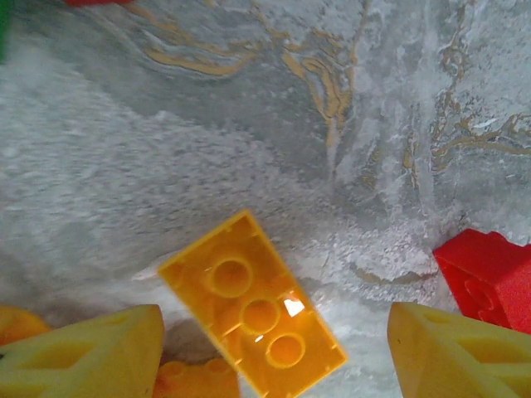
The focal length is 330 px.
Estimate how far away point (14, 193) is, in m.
0.102
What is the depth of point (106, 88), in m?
0.101
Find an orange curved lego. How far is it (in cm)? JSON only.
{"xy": [19, 323], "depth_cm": 9.7}
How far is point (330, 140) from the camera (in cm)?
11.8
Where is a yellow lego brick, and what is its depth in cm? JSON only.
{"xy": [231, 278], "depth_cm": 10.1}
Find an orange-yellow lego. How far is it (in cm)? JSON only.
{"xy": [212, 379], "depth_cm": 11.6}
